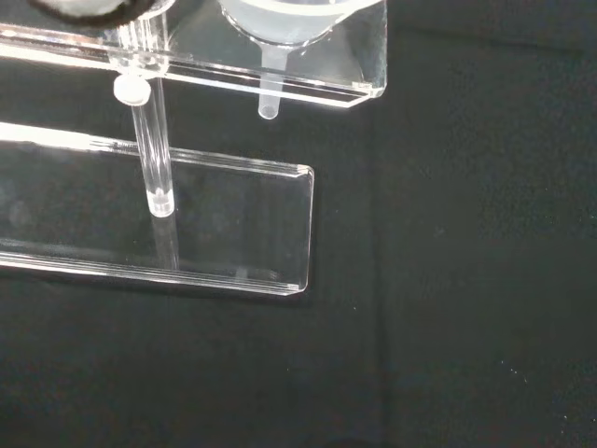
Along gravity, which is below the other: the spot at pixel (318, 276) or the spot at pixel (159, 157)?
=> The spot at pixel (318, 276) is lower.
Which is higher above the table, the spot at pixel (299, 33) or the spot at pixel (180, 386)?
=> It's the spot at pixel (299, 33).
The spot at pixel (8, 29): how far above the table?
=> It's 7.1 inches up.
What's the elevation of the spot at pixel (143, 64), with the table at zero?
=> It's 7.0 inches up.
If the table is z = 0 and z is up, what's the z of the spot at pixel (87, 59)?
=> It's 6.9 inches up.
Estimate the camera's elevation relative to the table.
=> It's 13.4 inches up.
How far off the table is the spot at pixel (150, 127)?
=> It's 3.9 inches up.
